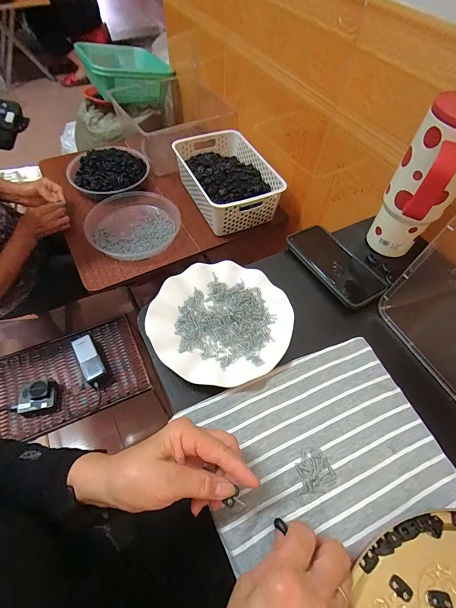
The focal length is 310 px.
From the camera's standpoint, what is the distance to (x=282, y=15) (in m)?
0.641

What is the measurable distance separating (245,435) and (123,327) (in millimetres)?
632

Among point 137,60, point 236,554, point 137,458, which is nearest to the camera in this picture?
point 137,458

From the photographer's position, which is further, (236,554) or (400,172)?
(400,172)

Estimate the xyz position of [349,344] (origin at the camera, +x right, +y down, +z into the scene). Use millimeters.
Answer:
(162, 54, 412)

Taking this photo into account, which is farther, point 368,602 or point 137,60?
point 137,60

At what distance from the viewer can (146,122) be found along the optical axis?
1.263 meters

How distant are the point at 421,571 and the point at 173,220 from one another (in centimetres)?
79.4

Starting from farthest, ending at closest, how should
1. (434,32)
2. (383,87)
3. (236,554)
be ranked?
1. (383,87)
2. (434,32)
3. (236,554)

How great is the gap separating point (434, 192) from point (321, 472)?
342mm

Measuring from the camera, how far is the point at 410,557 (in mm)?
288

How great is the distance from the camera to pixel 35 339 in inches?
38.84

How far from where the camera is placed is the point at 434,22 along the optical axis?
42.2 cm

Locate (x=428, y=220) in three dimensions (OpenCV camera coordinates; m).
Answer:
(0.289, -0.121, 0.445)

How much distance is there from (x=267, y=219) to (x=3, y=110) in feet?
1.968

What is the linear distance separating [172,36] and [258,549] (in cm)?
170.8

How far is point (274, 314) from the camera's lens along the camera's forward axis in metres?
0.420

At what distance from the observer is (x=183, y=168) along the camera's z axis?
2.918ft

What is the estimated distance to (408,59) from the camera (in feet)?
1.515

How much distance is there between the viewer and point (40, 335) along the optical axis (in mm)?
985

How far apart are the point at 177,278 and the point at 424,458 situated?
0.368 m

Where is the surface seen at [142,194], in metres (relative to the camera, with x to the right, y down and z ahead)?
(-0.242, -0.309, 0.870)
